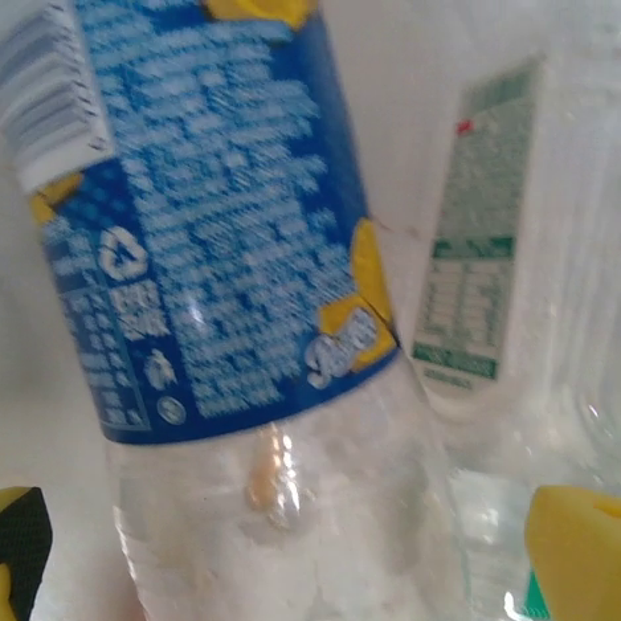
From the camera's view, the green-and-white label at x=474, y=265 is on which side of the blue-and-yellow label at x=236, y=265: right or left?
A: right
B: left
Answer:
A
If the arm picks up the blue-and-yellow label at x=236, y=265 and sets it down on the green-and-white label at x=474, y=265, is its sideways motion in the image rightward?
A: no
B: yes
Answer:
B
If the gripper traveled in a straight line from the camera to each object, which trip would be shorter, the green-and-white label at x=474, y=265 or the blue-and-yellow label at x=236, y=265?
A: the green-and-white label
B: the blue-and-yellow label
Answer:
B
